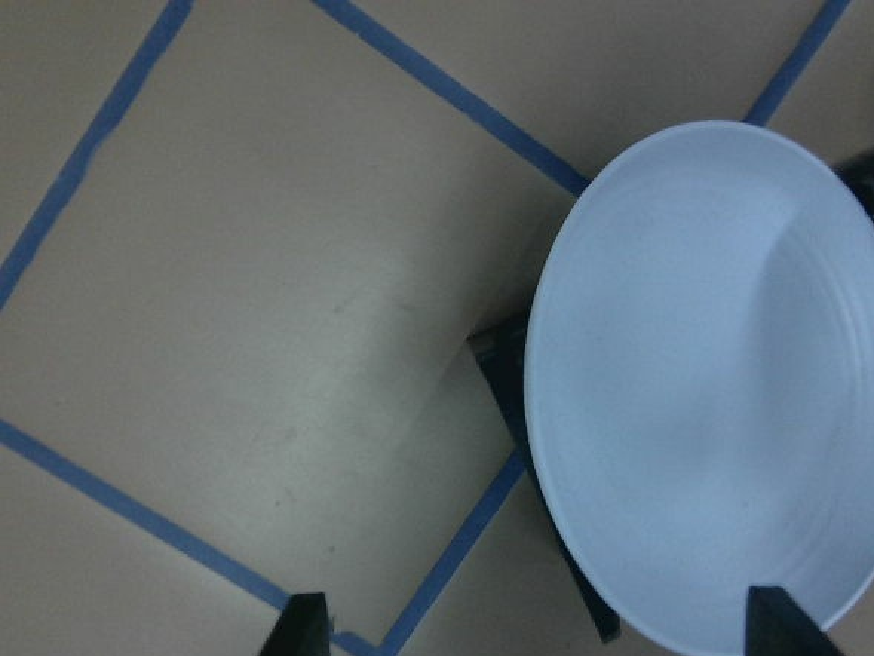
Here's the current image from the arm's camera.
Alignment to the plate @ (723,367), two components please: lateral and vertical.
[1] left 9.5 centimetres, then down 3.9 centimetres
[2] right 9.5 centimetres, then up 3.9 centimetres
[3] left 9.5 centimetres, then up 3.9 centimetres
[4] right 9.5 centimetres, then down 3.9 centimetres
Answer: 2
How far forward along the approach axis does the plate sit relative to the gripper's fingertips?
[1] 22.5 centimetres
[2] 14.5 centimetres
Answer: 2
